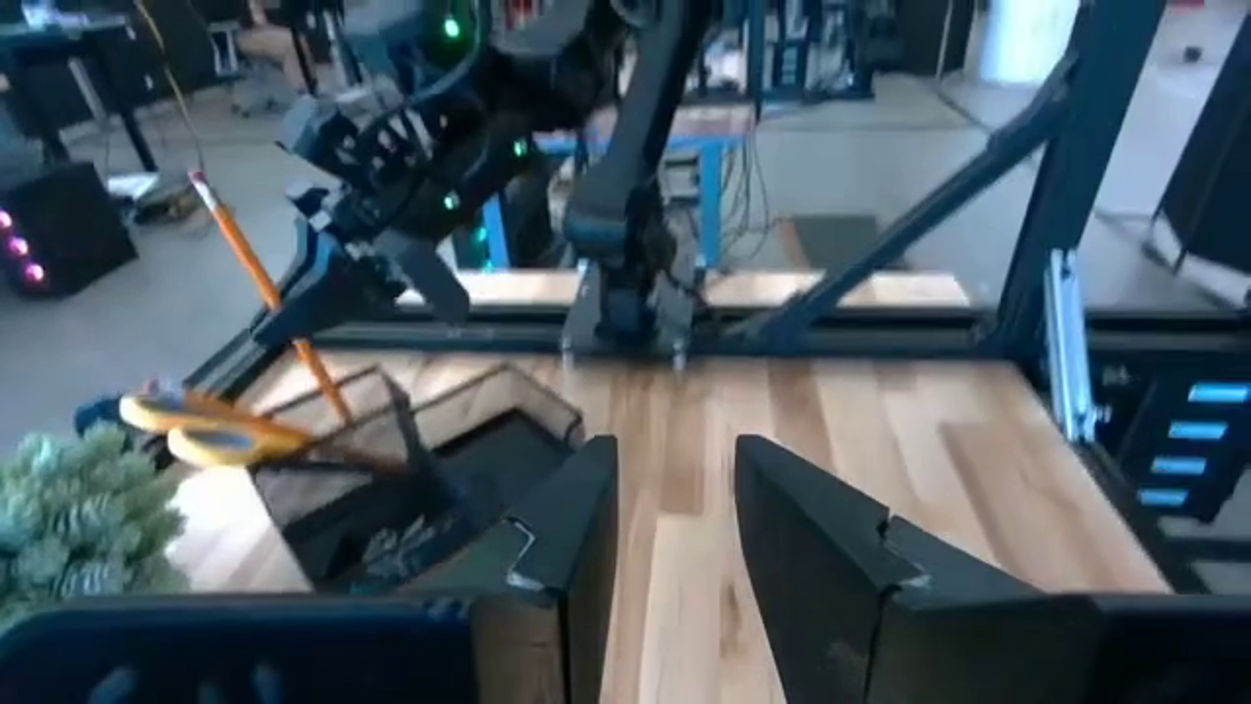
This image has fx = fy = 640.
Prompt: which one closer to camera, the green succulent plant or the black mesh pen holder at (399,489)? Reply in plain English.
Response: Weighing the green succulent plant against the black mesh pen holder at (399,489) for camera distance, the nearer is the green succulent plant.

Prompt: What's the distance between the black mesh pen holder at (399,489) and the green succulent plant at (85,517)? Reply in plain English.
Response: The segment joining the black mesh pen holder at (399,489) and the green succulent plant at (85,517) has a length of 17.7 centimetres.

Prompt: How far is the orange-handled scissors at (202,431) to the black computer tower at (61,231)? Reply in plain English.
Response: distance from the orange-handled scissors at (202,431) to the black computer tower at (61,231) is roughly 326.4 centimetres

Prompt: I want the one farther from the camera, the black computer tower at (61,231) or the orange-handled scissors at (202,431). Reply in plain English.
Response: Between the orange-handled scissors at (202,431) and the black computer tower at (61,231), the one that lies farther from the camera is the black computer tower.

